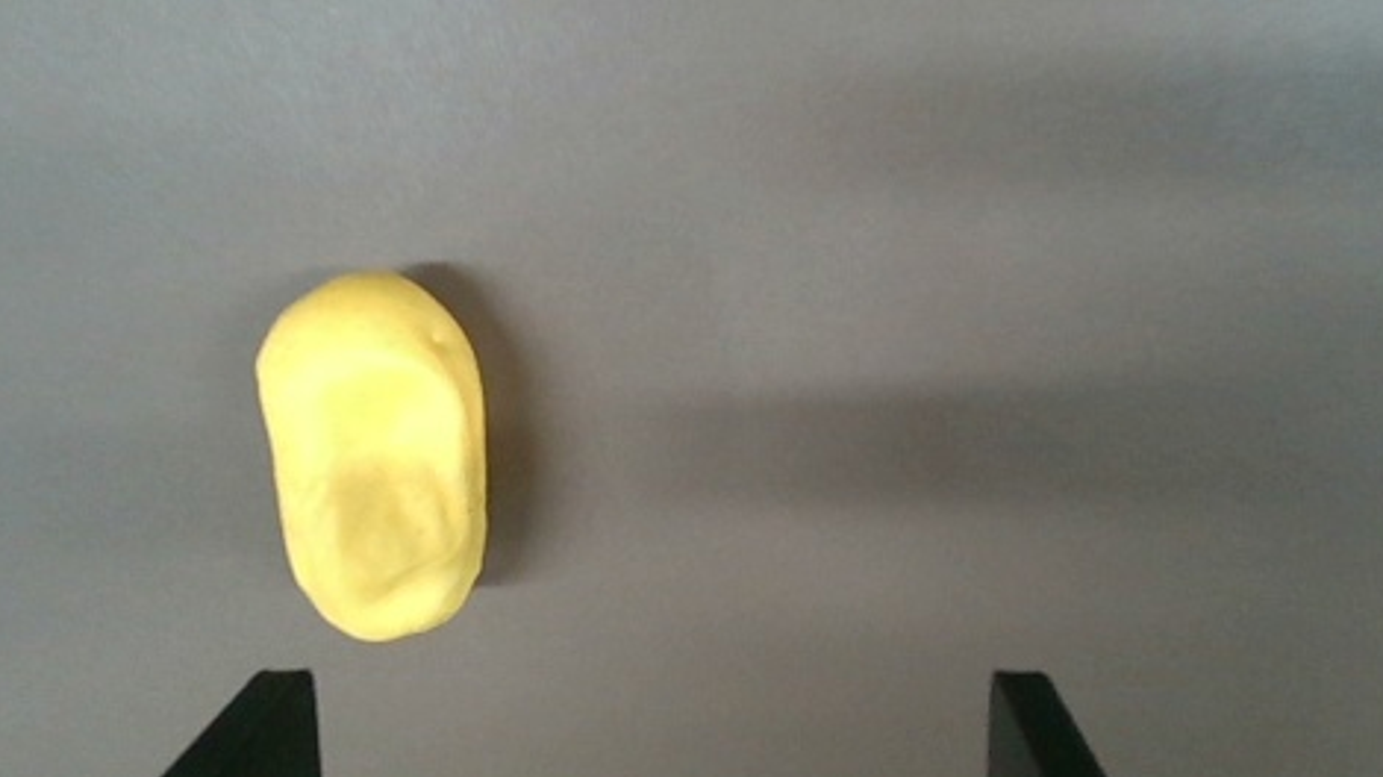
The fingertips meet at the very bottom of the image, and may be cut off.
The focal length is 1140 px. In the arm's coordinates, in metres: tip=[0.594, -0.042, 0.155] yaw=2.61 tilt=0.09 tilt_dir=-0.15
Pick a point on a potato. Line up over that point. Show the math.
Potato: pixel (378, 454)
Going straight down, the gripper lands at: (734, 482)
Offset right in the picture ≈ -0.078 m
Offset up in the picture ≈ 0.019 m
Picture right, in the arm's axes = (cos(yaw), sin(yaw)) = (cos(2.61), sin(2.61)) = (-0.862, 0.507)
Picture up, in the arm's axes = (-sin(yaw), cos(yaw)) = (-0.507, -0.862)
Move = offset right × picture right + offset up × picture up = -0.078 × (-0.862, 0.507) + 0.019 × (-0.507, -0.862) = (0.058, -0.056) m
Goal = tip + move = (0.594, -0.042) + (0.058, -0.056) = (0.652, -0.098) m
Distance to move = √(0.058² + (-0.056)²) = 0.081 m
Lined up before the move (within 0.02 m)? 0.081 ≥ 0.02, so no
